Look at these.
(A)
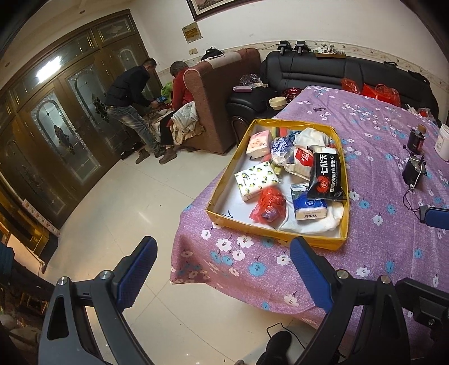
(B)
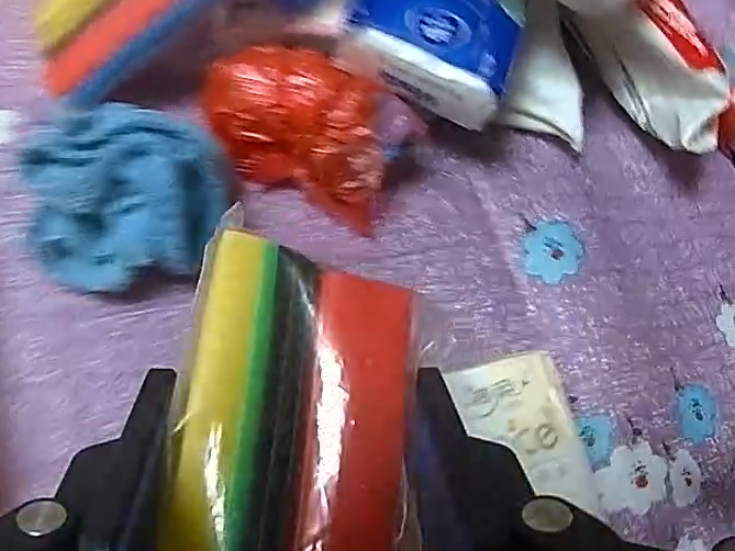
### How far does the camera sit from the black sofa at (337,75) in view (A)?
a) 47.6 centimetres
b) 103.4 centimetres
b

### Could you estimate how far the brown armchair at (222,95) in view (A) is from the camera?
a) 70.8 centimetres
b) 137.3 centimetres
b

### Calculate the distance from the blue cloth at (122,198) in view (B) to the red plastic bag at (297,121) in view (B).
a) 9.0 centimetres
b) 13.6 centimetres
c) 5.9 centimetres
c

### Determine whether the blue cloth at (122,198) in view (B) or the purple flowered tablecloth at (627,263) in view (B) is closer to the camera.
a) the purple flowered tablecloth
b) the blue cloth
b

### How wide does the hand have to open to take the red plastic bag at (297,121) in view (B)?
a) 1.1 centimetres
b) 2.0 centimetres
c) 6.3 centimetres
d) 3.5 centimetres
c

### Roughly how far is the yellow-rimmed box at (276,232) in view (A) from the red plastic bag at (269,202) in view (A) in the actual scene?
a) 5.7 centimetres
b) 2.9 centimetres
a

